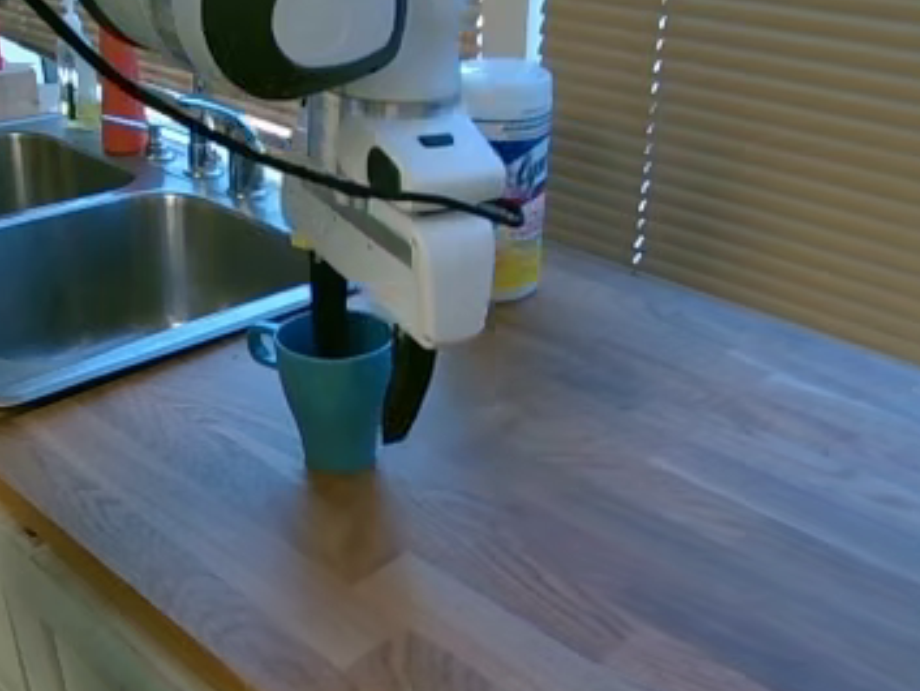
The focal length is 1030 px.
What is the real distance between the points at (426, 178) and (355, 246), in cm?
10.3
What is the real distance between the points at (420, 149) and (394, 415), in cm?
17.4
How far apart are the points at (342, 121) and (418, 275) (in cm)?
9.1
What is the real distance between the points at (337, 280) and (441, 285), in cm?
15.1
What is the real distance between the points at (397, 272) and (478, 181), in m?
0.07
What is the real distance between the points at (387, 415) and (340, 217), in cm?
12.5
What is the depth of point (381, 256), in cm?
59.2
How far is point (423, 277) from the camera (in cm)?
54.7
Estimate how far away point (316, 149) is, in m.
0.57
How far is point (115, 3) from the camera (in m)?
0.51
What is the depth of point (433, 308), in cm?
55.2
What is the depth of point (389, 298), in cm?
59.5
